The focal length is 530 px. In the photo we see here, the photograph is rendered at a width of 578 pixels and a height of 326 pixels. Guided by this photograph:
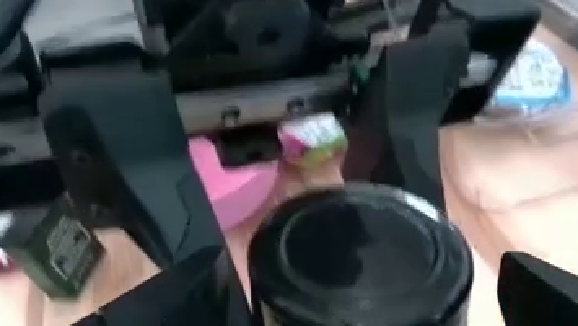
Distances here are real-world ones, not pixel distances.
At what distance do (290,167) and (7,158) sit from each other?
38.4 cm

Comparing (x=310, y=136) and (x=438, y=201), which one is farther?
(x=310, y=136)

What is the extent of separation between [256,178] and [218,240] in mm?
308

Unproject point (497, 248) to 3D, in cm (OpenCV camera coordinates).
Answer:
(16.3, 6.7, 40.2)

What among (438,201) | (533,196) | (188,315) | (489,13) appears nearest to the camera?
(188,315)

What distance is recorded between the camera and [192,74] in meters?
0.15

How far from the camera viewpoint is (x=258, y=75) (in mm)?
156

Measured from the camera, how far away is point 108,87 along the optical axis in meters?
0.12

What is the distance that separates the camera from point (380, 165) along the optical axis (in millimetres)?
147

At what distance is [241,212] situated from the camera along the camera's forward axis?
1.469 ft

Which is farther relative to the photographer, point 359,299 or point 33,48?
point 33,48

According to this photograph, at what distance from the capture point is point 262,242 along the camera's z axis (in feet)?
0.35

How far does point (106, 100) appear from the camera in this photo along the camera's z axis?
0.12 metres

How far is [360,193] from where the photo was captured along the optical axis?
0.387 feet

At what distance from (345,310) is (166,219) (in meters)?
0.05

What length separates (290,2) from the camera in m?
0.14

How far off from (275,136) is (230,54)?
0.127ft

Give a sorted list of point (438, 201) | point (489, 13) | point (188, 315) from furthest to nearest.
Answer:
1. point (489, 13)
2. point (438, 201)
3. point (188, 315)

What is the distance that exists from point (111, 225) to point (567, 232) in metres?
0.36

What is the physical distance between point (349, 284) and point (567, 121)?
328 millimetres

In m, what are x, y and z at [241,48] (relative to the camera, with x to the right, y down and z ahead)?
(-0.012, -0.030, 0.142)

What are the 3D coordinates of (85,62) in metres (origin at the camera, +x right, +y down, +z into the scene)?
(-0.050, -0.025, 0.135)

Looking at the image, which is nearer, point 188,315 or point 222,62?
point 188,315
